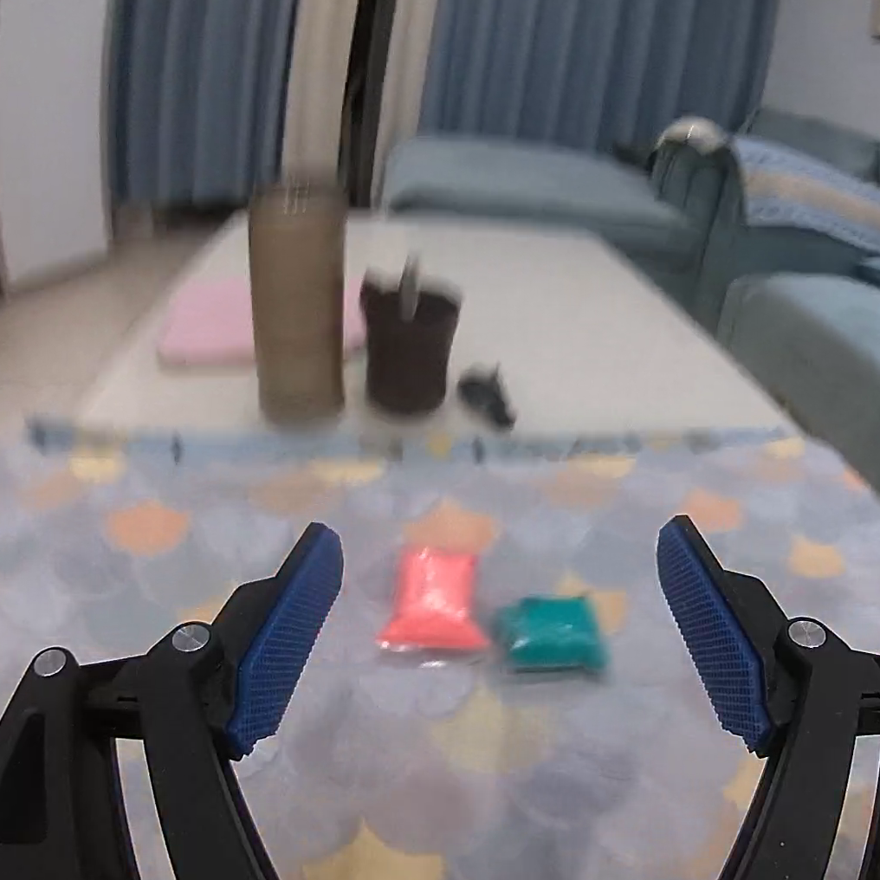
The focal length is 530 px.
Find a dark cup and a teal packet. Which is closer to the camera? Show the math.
Dark cup: pixel (411, 352), depth ≈ 39.8 cm
Teal packet: pixel (554, 634), depth ≈ 24.5 cm
Comparison: 24.5 < 39.8
Closer to the camera: teal packet
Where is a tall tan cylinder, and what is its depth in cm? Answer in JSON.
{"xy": [296, 305], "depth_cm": 34.3}
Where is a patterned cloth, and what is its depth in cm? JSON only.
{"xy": [416, 773], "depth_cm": 19.3}
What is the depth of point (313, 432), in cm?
38.6
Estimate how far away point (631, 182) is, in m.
1.507
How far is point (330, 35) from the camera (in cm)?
160.3
